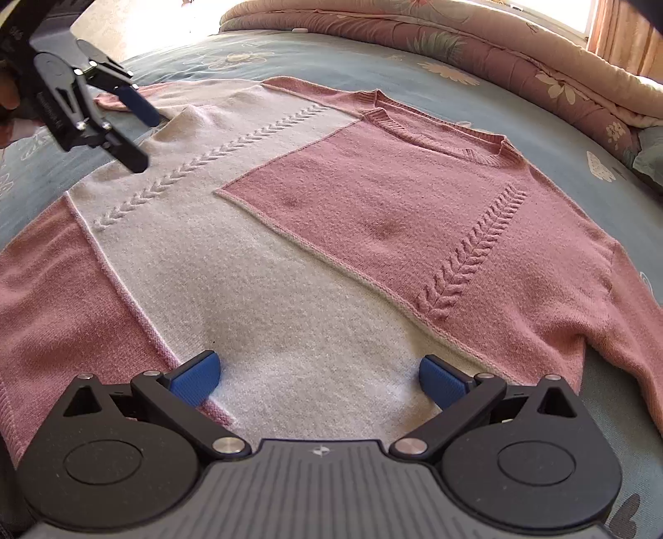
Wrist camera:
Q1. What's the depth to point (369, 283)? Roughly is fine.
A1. roughly 171 millimeters

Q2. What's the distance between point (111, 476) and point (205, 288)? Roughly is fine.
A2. roughly 134 millimeters

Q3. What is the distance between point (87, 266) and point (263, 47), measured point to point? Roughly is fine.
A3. roughly 734 millimeters

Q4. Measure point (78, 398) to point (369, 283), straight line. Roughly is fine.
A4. roughly 148 millimeters

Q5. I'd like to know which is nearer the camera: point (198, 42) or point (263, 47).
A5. point (263, 47)

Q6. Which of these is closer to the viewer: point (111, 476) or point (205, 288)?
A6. point (111, 476)

